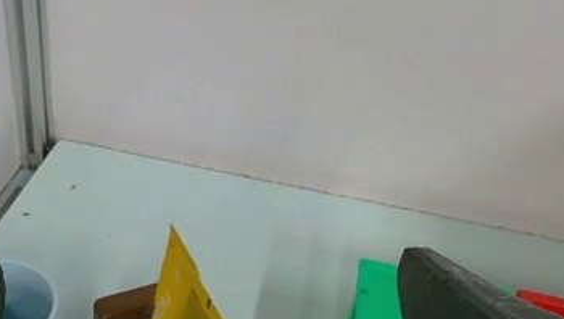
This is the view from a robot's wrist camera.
<question>Need the farther of the spot at (393, 178) and the spot at (229, 303) from the camera.</question>
<answer>the spot at (393, 178)</answer>
<question>Need the farther of the spot at (202, 265) and the spot at (379, 176) from the camera.</question>
<answer>the spot at (379, 176)</answer>
<question>What's the camera's distance to the spot at (274, 36)?</question>
<answer>669 mm</answer>
<question>what's the real distance the spot at (379, 176) to the spot at (393, 178)</question>
<answer>15 mm</answer>
<question>How far is the spot at (86, 15) from me, looking through this camera?</question>
<answer>681 mm</answer>
